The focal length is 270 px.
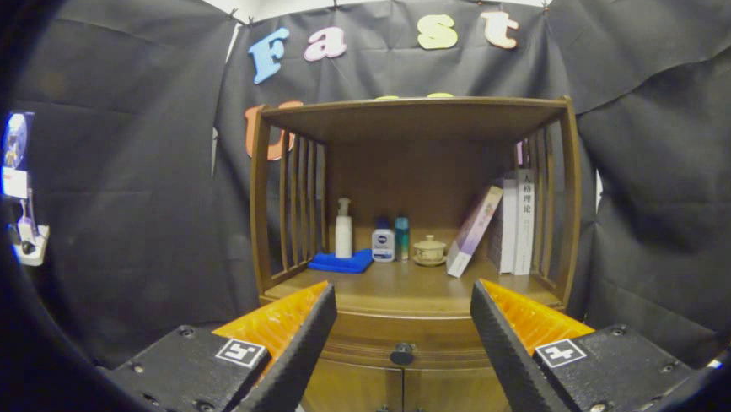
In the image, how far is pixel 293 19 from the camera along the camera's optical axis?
44.62 inches

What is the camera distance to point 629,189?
559 millimetres

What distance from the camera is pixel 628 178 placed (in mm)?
554

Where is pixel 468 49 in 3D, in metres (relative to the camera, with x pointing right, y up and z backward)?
(0.435, 0.794, -0.949)

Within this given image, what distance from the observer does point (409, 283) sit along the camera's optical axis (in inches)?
21.61

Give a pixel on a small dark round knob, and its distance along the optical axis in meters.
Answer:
[402,355], 0.369 meters

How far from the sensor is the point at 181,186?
1025mm

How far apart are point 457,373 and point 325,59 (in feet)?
4.581

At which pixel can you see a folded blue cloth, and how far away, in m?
(341, 265), 0.641 m

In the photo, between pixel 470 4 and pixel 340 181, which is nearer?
pixel 340 181

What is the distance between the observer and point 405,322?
0.398 metres

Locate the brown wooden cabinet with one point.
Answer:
(266,208)

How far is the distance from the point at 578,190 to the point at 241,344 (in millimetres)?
440

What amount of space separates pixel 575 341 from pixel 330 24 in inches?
60.73

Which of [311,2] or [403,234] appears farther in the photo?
[311,2]

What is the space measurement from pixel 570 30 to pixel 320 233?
137.3 cm

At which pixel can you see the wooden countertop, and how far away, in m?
(401,288), 0.523 m

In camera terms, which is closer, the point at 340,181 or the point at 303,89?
the point at 340,181

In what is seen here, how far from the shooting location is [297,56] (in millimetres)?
1136

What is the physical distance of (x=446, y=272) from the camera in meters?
0.605

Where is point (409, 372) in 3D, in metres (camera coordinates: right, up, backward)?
(0.060, -0.349, -0.395)
